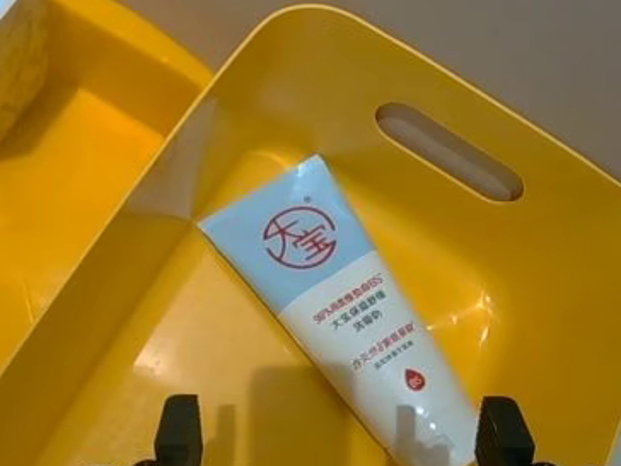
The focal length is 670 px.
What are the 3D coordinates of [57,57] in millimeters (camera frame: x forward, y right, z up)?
(352, -131, 91)

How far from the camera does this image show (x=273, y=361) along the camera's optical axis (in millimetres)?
354

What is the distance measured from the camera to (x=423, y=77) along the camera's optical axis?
294 millimetres

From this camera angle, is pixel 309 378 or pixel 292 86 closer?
pixel 292 86

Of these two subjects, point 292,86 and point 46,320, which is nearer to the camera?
point 46,320

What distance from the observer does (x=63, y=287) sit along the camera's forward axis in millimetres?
223

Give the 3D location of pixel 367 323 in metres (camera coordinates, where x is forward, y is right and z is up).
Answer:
(0.342, 0.029, -0.047)

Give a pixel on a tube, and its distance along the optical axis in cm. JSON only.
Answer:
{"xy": [343, 318], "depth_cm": 34.2}

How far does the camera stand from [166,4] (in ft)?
1.14

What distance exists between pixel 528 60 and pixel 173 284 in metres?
0.20

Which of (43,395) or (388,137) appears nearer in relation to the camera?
(43,395)

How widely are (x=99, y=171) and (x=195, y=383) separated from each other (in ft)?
0.41

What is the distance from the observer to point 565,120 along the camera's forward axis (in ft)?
0.92

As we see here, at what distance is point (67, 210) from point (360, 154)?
0.512 feet

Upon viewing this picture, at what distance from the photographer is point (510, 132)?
11.72 inches

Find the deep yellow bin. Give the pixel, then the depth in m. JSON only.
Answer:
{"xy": [604, 209], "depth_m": 0.304}

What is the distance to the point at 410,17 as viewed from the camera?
276mm

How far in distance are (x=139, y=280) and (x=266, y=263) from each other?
0.226ft

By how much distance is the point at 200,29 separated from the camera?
35.3 cm
